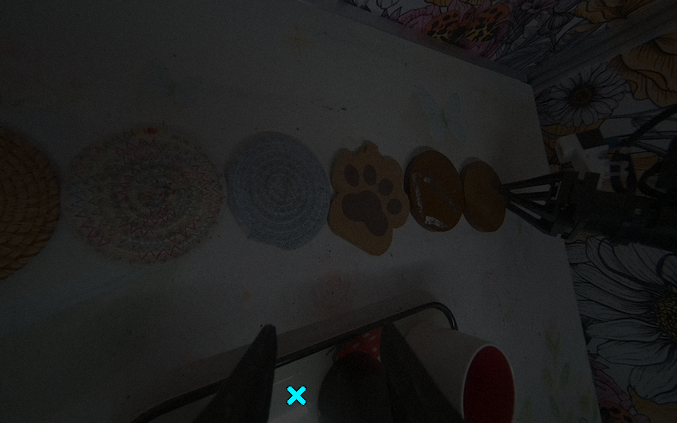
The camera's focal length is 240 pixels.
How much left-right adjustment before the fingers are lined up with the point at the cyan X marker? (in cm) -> 2.9 left
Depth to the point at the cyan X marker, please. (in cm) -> 22.0
